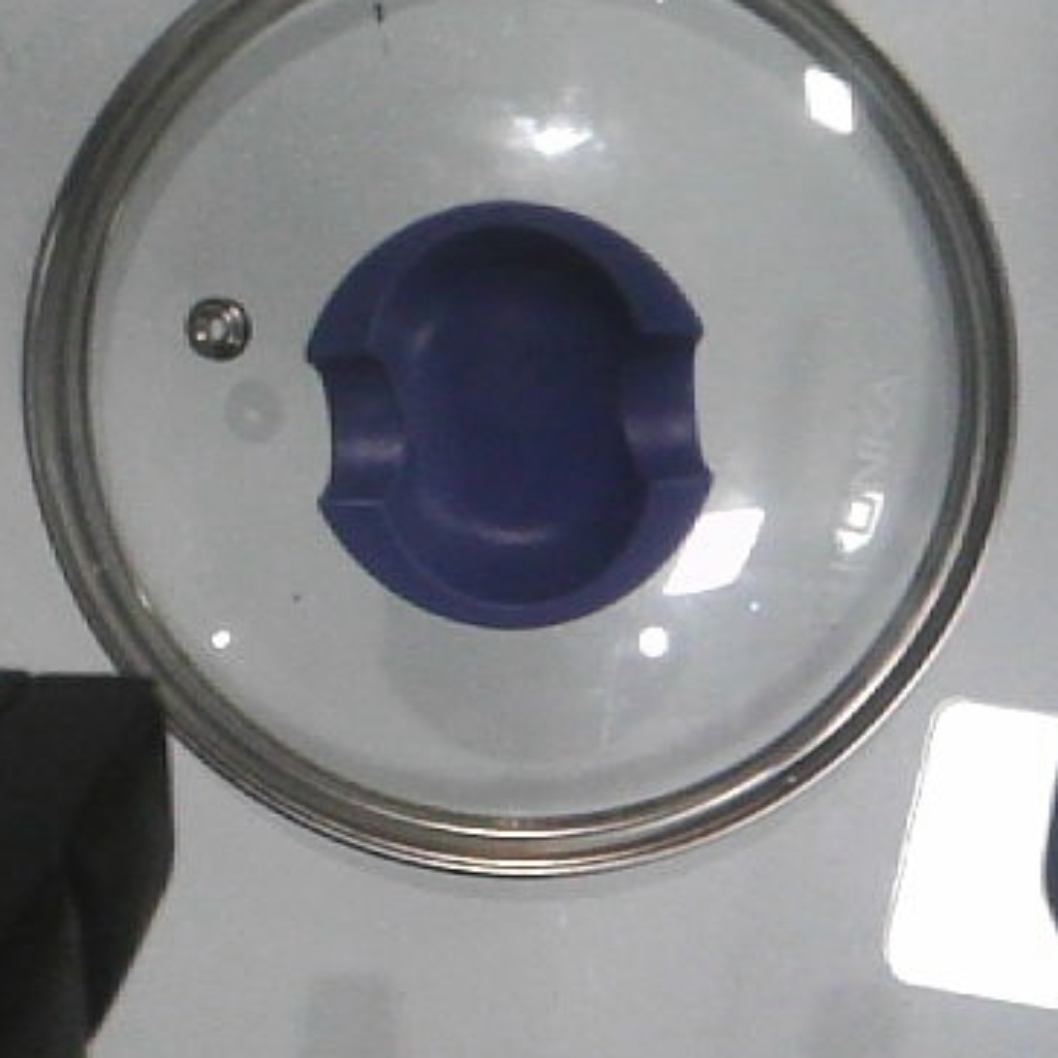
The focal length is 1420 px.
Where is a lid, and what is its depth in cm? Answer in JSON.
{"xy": [521, 329], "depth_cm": 20.9}
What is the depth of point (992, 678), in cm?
26.5
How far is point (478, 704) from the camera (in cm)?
26.2
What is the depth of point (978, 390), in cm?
25.7
